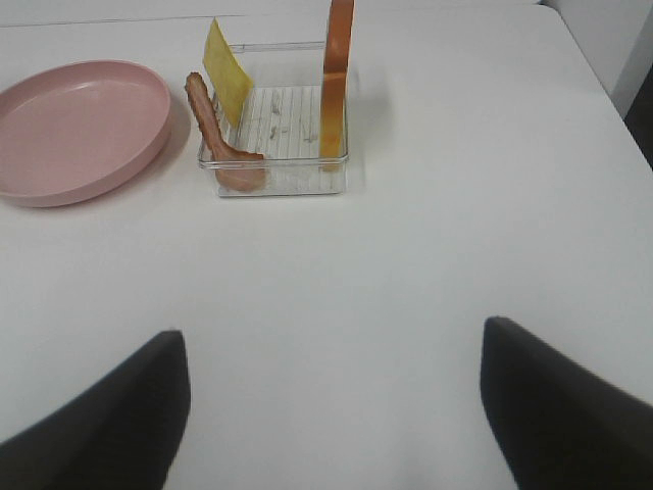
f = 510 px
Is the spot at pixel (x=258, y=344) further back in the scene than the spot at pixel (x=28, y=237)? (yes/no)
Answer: no
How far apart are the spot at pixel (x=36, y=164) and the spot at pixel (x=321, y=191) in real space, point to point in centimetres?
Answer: It comes to 28.8cm.
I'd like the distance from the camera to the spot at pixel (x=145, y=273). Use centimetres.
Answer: 43.0cm or so.
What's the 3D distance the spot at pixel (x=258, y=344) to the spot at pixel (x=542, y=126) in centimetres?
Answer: Close to 35.9cm.
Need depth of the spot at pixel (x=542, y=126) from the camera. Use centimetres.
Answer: That's 52.3cm.
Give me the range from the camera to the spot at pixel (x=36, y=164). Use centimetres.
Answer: I'd say 51.2cm.
